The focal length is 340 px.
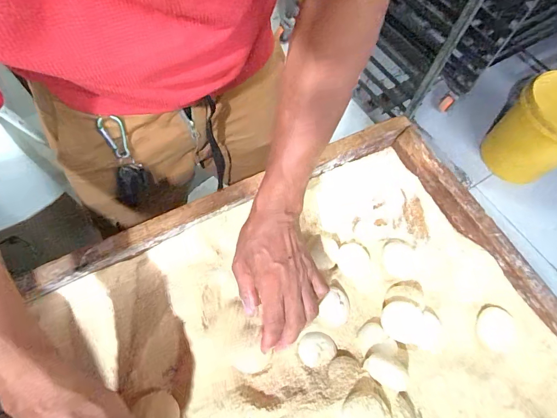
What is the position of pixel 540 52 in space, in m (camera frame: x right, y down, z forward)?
(1.209, -0.721, 1.564)

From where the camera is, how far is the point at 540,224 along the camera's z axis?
4.832 ft

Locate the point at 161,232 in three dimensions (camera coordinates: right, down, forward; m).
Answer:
(-0.148, 0.029, 0.427)

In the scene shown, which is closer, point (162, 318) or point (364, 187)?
point (162, 318)

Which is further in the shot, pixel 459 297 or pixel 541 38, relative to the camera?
pixel 541 38

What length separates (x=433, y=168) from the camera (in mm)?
504

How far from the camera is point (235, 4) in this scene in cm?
26.6

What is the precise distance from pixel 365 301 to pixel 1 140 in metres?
0.583

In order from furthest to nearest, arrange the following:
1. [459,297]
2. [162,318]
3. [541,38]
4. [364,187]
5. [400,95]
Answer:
[541,38], [400,95], [364,187], [459,297], [162,318]

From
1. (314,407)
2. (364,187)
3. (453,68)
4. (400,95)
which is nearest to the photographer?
(314,407)

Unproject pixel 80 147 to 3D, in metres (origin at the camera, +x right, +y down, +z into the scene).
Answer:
(-0.268, -0.083, 0.457)

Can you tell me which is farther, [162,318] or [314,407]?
[162,318]

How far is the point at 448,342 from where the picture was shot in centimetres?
43.4

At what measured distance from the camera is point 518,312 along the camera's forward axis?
446 millimetres

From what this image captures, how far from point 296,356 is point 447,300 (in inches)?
8.77

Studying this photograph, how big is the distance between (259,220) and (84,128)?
27.8cm

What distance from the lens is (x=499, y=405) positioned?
40.9 cm

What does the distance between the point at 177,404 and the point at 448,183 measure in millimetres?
456

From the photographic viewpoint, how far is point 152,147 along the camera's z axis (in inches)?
19.93

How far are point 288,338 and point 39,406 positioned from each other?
216 mm

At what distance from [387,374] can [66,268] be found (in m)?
0.391

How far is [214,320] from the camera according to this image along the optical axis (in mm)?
417

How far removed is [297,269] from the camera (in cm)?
36.3
